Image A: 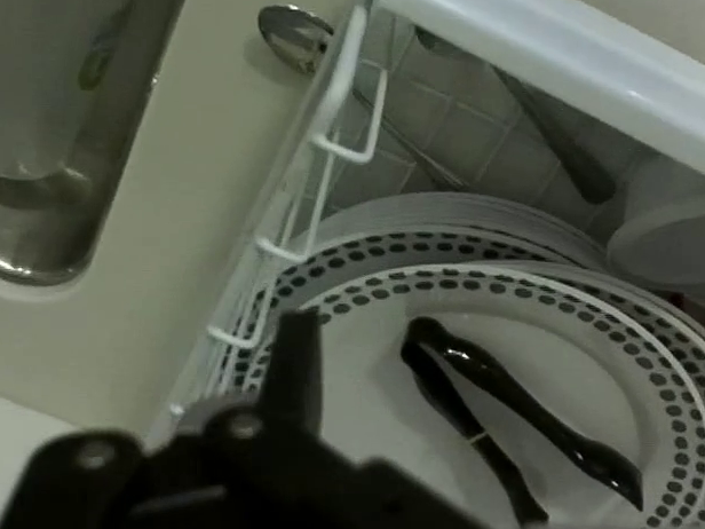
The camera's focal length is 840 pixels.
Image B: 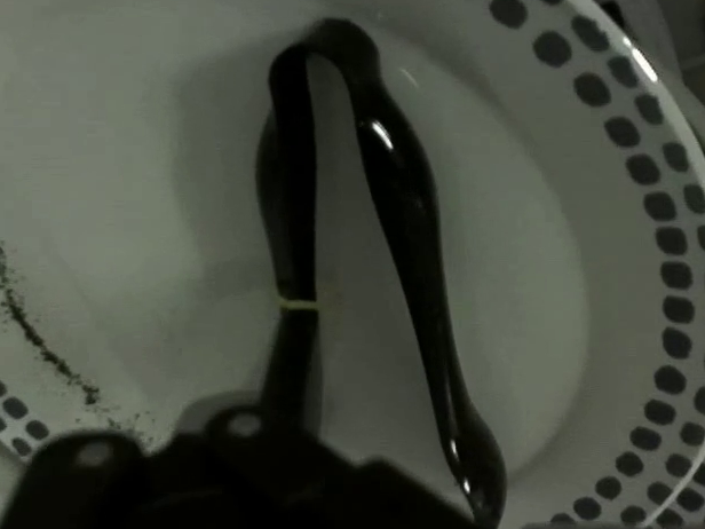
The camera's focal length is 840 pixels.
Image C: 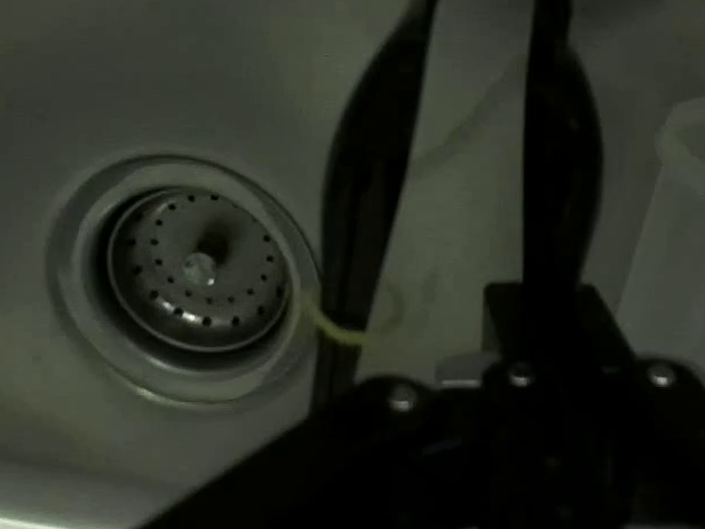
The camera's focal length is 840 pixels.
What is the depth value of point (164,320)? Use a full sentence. The camera sees point (164,320) at a depth of 36.1 centimeters.
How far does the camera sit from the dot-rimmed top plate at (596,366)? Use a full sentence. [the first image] The depth at the dot-rimmed top plate at (596,366) is 43.8 centimeters.
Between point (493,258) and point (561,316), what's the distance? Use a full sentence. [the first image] The 3D distance between point (493,258) and point (561,316) comes to 4.5 centimeters.
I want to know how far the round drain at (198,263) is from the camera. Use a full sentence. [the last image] The distance between the lens and the round drain at (198,263) is 34.5 centimeters.
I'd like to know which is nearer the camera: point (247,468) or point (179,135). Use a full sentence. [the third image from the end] The nearer to the camera, of point (247,468) and point (179,135), is point (247,468).
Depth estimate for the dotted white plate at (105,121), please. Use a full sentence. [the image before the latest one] From where the picture was taken, the dotted white plate at (105,121) is about 23.2 centimeters away.
